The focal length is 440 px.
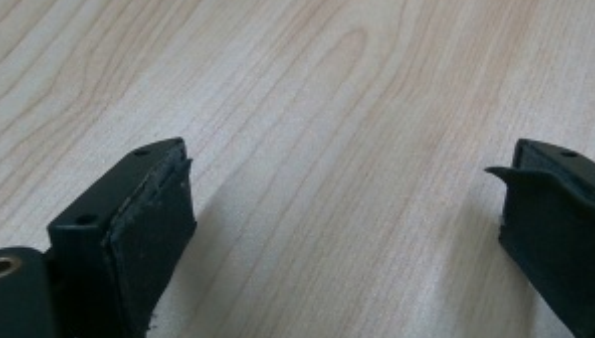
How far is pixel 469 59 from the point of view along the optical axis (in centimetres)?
12.5

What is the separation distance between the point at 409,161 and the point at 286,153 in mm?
32

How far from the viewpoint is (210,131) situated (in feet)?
0.390

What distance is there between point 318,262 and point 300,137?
3.4 cm

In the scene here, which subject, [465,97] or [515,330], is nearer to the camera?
[515,330]

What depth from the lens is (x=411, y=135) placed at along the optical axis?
4.57 inches

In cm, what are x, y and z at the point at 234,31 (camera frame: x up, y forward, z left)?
(4.1, 13.2, 1.9)

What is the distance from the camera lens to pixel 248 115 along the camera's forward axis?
0.120 m

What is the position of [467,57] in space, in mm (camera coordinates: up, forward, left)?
(33, 126, -50)

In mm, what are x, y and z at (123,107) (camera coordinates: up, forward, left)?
(17, 123, 48)

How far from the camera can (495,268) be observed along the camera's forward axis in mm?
102

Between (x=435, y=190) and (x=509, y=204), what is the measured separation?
0.072 ft

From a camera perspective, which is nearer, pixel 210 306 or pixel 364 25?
pixel 210 306

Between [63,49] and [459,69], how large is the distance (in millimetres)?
117

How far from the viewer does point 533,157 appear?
8.6cm

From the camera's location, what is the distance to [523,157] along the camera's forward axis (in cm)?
8.9

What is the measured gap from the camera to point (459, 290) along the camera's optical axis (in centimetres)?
10.0

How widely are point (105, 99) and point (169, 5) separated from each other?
0.121 ft

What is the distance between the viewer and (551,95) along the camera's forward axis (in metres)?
0.120

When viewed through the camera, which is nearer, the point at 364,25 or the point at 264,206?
the point at 264,206

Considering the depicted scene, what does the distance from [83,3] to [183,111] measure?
0.054m
